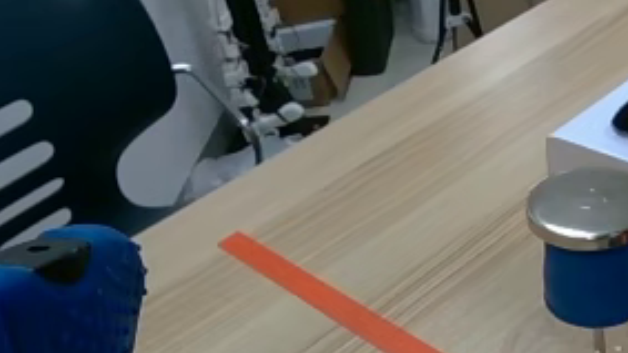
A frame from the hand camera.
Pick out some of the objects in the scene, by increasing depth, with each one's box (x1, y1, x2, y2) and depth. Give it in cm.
1. clear plastic bag: [180, 135, 295, 206]; 208.5 cm
2. cardboard box: [275, 20, 351, 107]; 255.8 cm

